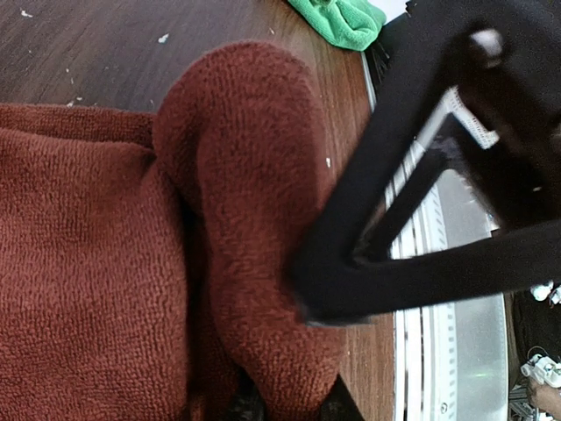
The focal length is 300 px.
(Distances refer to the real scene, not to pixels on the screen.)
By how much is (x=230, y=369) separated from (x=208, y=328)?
0.53 inches

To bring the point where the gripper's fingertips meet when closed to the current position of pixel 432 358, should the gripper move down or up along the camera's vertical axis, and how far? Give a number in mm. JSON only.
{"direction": "down", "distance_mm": 61}

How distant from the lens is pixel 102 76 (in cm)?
9.2

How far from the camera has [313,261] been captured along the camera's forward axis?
0.212 ft

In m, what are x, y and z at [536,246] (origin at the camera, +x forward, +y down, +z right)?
(0.037, 0.004, 0.041)

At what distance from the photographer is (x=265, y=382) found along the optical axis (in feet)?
0.215

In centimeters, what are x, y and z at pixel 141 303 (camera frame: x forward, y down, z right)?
(6.5, 2.1, -3.6)

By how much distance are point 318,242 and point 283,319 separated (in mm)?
20

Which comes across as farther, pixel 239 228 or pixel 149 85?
pixel 149 85

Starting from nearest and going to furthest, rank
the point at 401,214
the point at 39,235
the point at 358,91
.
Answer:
the point at 39,235 → the point at 401,214 → the point at 358,91

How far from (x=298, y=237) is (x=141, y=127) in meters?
0.068

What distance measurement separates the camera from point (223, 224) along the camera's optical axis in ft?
0.217

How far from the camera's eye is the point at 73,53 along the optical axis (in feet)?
0.274

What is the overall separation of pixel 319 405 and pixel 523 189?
0.100 metres

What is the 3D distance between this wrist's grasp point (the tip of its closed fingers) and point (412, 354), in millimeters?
138

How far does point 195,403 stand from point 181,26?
0.548ft

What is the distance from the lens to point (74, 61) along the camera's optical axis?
0.083 meters

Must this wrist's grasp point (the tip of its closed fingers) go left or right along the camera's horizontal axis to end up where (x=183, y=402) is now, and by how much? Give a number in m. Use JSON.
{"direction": "left", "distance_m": 0.030}

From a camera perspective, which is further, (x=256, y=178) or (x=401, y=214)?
(x=401, y=214)

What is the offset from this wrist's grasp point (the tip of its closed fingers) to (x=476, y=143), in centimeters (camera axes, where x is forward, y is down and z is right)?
(0.1, -8.2, 7.1)

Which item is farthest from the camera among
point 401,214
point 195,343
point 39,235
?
point 401,214

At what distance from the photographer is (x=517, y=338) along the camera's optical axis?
2.264ft

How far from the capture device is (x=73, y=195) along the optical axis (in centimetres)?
6.3

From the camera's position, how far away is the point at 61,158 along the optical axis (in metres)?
0.062

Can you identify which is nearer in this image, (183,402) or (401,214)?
(183,402)

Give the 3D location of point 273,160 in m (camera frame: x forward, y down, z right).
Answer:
(0.066, -0.013, -0.003)

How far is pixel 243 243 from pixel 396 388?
16.6cm
